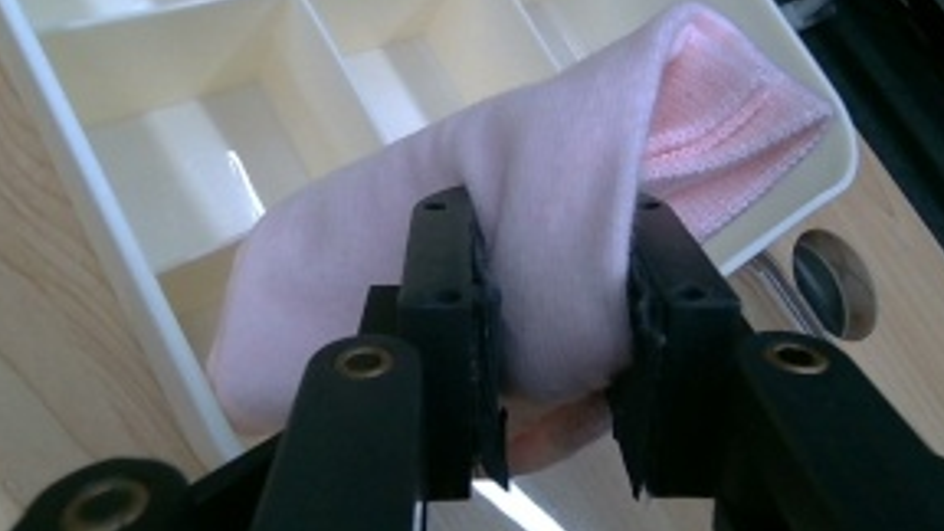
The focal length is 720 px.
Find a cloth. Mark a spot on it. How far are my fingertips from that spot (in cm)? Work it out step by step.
Where the fingertips would meet: pixel (530, 238), depth ≈ 11.2 cm
Cloth: pixel (676, 119), depth ≈ 10.9 cm
Ahead = object depth − fingertip depth = 10.9 − 11.2 = -0.3 cm
Right of the fingertips ≈ 2.2 cm
Down from the fingertips ≈ -1.8 cm
Straight-line distance = √(ahead² + right² + down²) = √((-0.3)² + 2.2² + (-1.8)²) = 2.9 cm
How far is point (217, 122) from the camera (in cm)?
20.6
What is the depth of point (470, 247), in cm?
8.6
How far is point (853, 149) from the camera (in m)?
0.20
